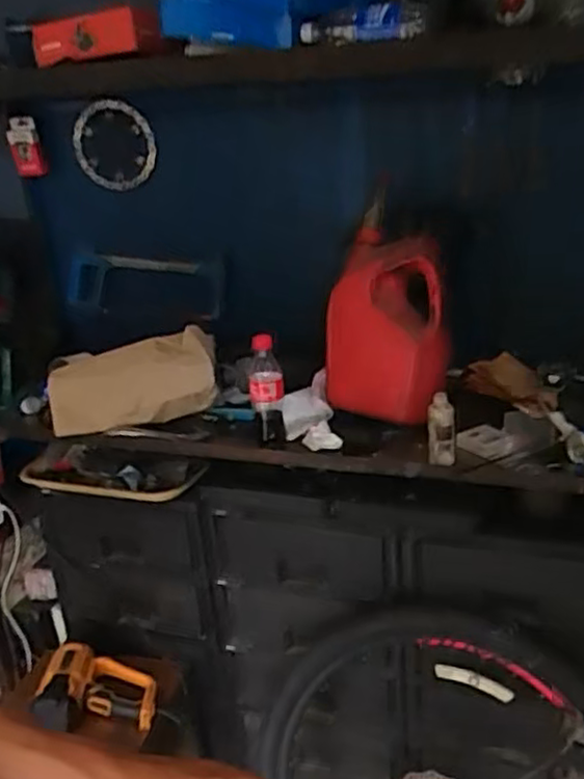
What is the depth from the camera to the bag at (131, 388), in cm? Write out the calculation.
Edge pixels: (49, 407), (215, 364)
Actual size parallel to the image plane ≈ 31.4 cm
Apparent size = √((215 - 49)² + (407 - 364)²) = 171 px
Focal length ≈ 720 px
Depth = focal length · actual size / apparent size = 720 · 31.4 / 171 = 132.2 cm
